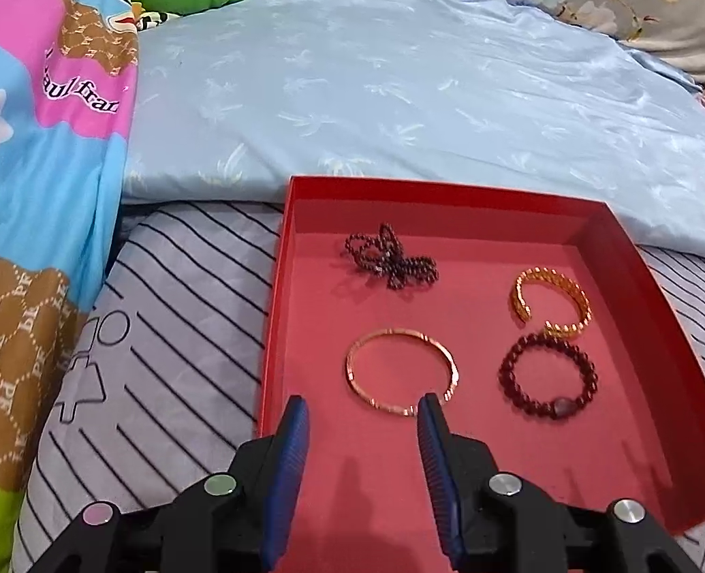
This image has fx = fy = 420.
what's the real distance the spot at pixel column 227, row 531 to the spot at pixel column 148, row 237
1: 267 mm
2: 581 mm
3: 123 mm
4: 1260 mm
Answer: 1
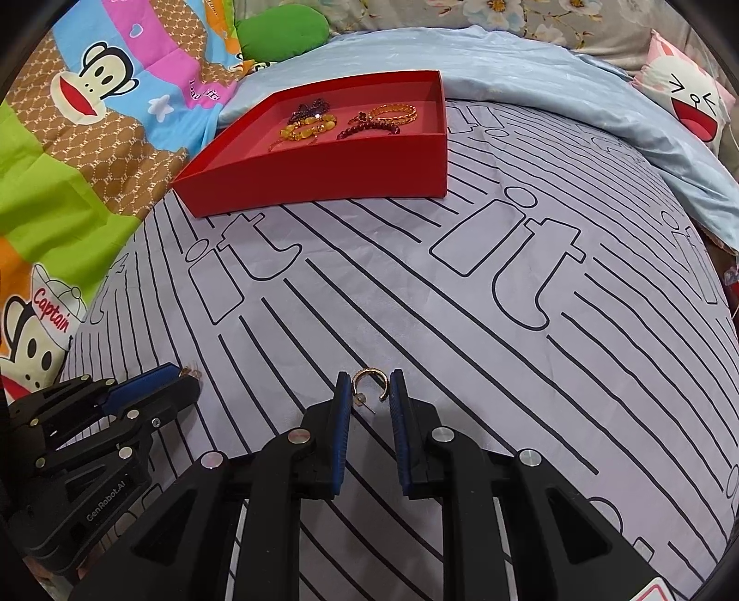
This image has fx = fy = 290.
what's the real distance the spot at pixel column 536, row 231 to the spot at pixel column 602, row 270
1: 53 mm
2: 101 mm
Answer: 1
